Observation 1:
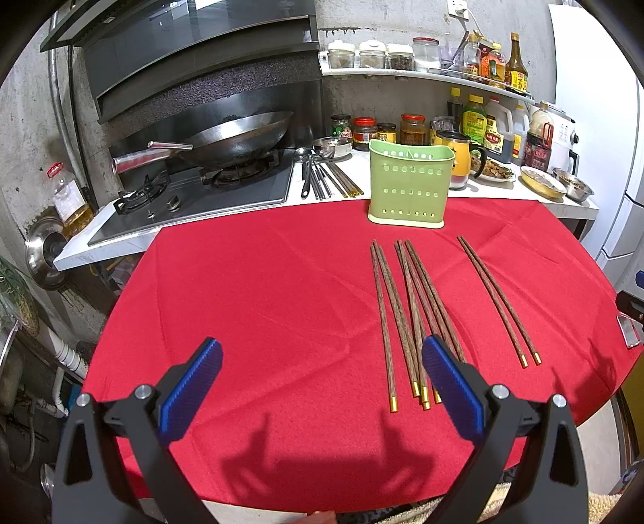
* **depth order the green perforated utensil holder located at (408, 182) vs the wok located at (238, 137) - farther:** the wok
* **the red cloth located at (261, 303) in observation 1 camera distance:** 32.3 centimetres
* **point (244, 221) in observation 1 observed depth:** 47.7 centimetres
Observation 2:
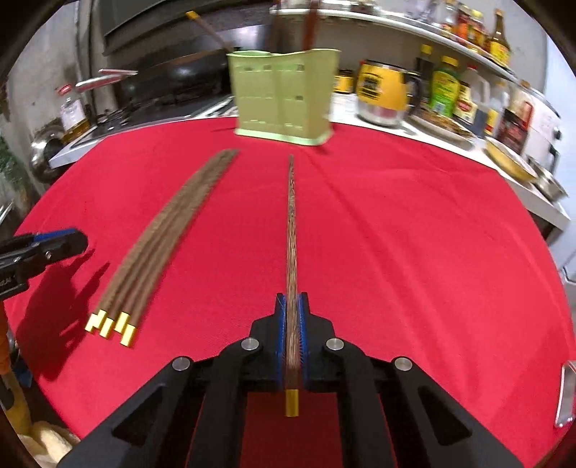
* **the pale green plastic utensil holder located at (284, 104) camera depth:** 24.6 centimetres
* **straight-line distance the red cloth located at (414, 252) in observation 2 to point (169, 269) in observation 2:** 19.3 centimetres
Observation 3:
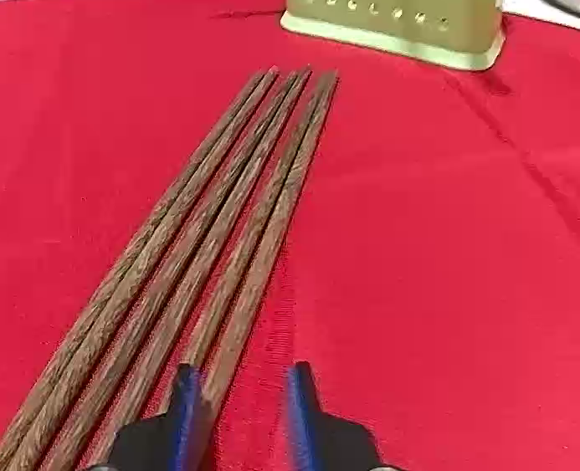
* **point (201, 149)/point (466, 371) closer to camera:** point (466, 371)
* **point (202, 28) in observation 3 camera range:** 33.0 centimetres
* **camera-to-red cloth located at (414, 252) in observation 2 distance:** 16.1 centimetres
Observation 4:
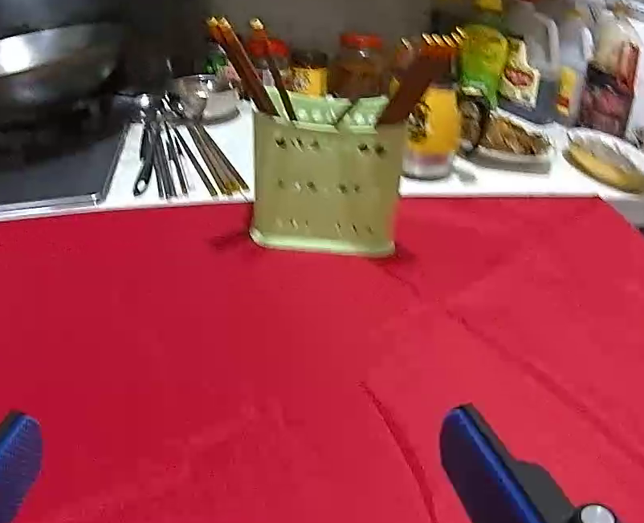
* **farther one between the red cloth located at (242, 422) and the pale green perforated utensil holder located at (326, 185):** the pale green perforated utensil holder
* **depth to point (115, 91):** 83.4 centimetres
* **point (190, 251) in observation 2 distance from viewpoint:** 16.2 centimetres
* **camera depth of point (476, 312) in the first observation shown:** 27.5 centimetres
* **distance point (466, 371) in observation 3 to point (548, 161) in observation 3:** 12.4 centimetres
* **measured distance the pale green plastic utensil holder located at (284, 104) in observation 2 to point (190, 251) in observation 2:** 21.7 centimetres
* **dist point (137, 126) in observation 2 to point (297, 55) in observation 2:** 47.7 centimetres
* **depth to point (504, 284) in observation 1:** 30.0 centimetres
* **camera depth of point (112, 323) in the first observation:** 31.0 centimetres
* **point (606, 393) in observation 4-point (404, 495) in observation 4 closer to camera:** point (404, 495) in observation 4
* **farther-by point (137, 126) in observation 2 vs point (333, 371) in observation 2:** 35.0 centimetres
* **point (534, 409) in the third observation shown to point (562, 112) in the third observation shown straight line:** 18.1 centimetres
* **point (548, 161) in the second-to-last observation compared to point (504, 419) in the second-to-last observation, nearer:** point (504, 419) in the second-to-last observation
